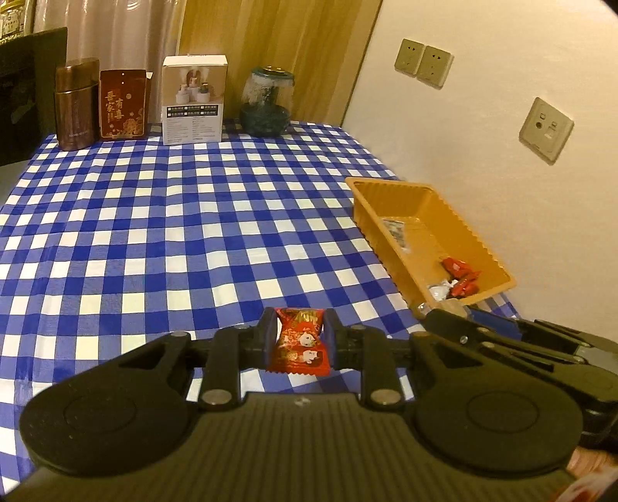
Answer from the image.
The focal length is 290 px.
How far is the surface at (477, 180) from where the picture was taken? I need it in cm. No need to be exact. Its depth is about 48 cm.
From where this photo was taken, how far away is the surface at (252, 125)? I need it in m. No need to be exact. I'd estimate 0.64 m.
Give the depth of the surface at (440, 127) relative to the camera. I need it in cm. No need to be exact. Roughly 54 cm from the viewpoint.
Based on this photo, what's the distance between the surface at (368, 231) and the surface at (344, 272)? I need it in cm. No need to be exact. About 9 cm, straight-line.
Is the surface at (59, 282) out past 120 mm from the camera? yes
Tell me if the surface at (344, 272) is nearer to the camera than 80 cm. yes
